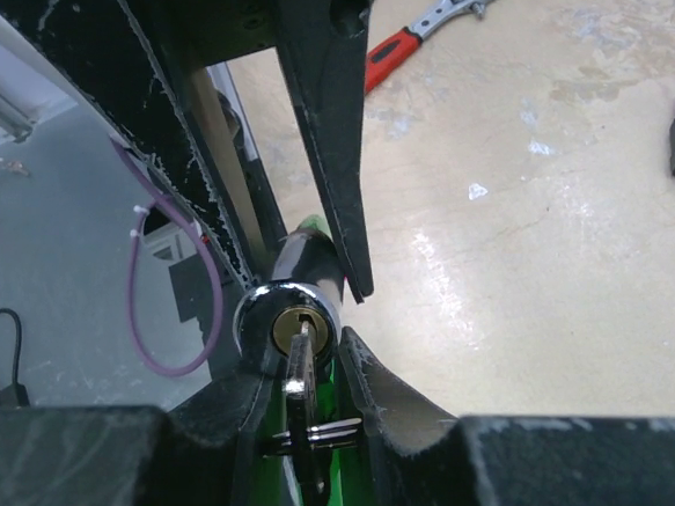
### So how far is the spot at pixel (x=395, y=126) from the spot at pixel (x=637, y=498)? Answer in centimetres.
50.9

### Can you measure the adjustable wrench at (x=440, y=16) to the brass keyway at (x=296, y=322)? Answer in centimetres.
53.5

### Which has more distance from the camera: the spot at pixel (x=395, y=126) or the brass keyway at (x=296, y=322)?
spot at pixel (x=395, y=126)

